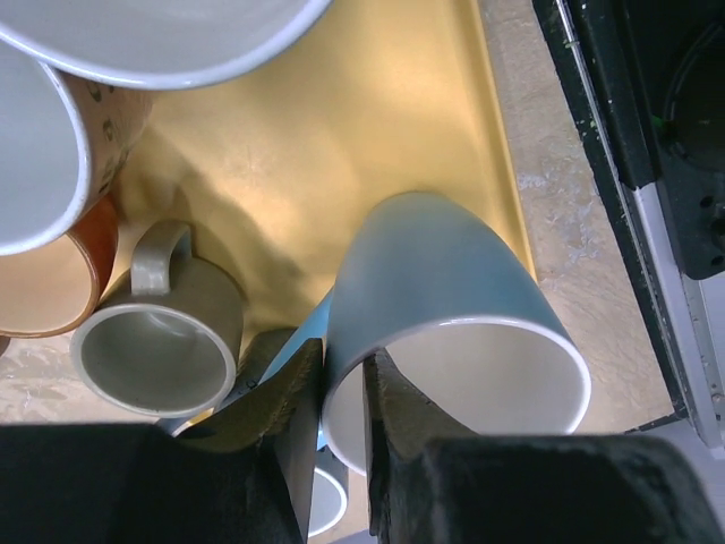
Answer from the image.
Query: State the distance between the gripper fingertips and the large light blue cup. Answer in cm. Reply in plain English.
Result: Measured from the fingertips, the large light blue cup is 4.1 cm away.
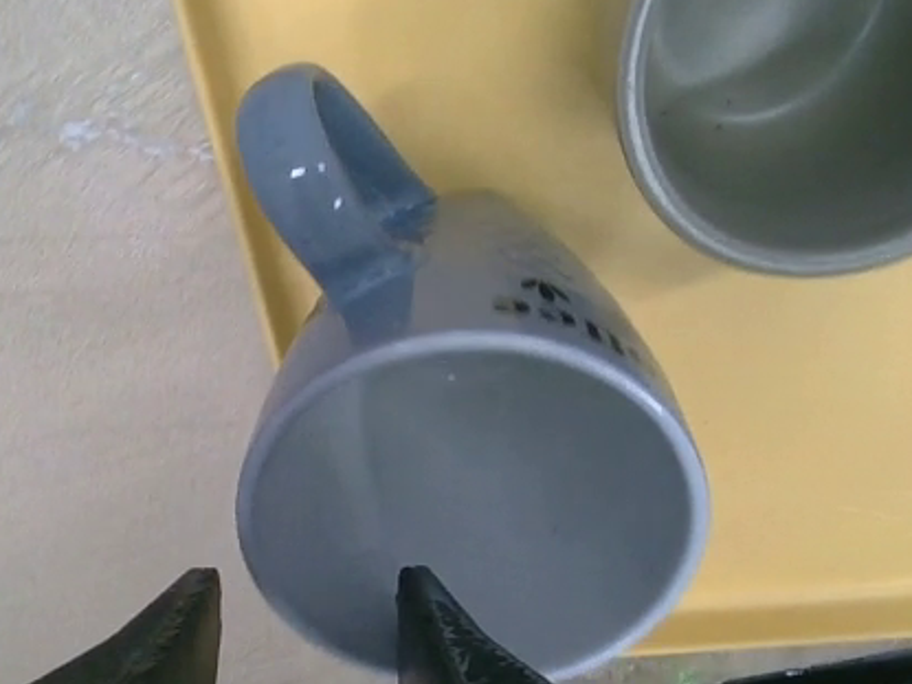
Query: State the distance between the gripper fingertips and the grey printed mug @ x=561, y=465. Answer in cm. Reply in plain English.
Result: Measured from the fingertips, the grey printed mug @ x=561, y=465 is 4.7 cm away.
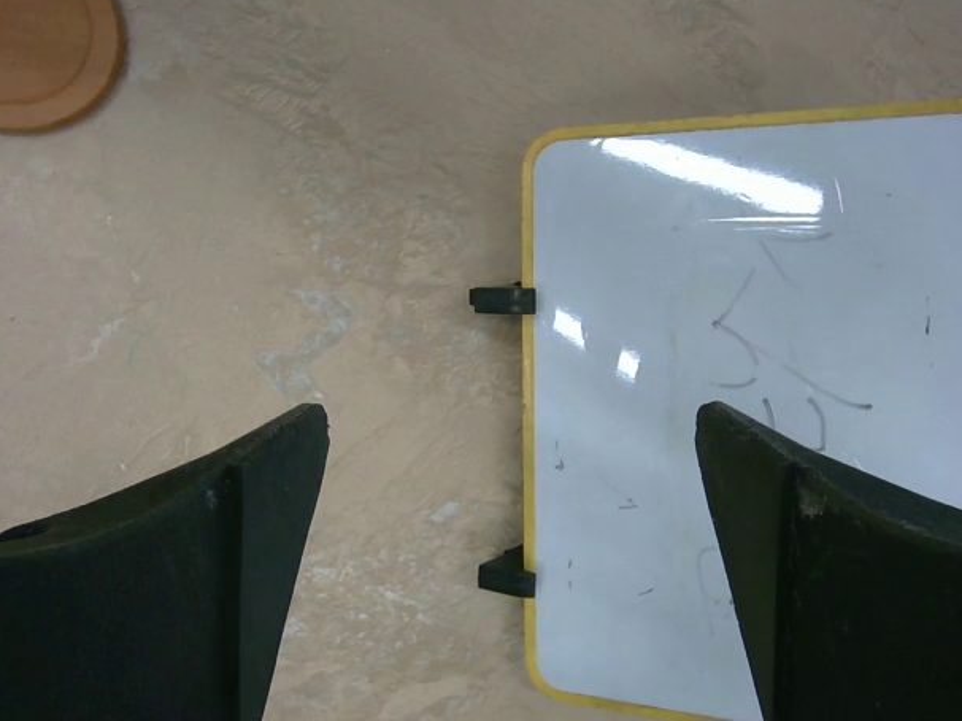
Query: State the distance between the gripper fingertips and the whiteboard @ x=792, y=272. Answer in cm. Reply in plain English.
Result: Measured from the fingertips, the whiteboard is 19.0 cm away.
